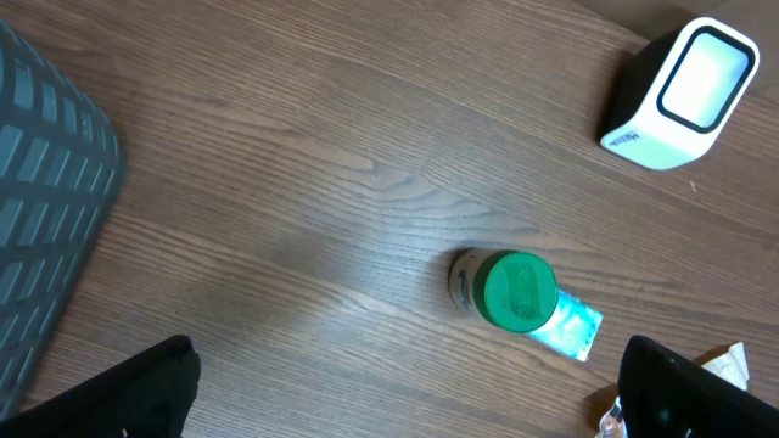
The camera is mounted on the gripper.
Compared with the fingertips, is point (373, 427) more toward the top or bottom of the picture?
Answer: bottom
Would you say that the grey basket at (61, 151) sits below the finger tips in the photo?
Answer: no
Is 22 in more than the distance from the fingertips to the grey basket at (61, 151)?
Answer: yes
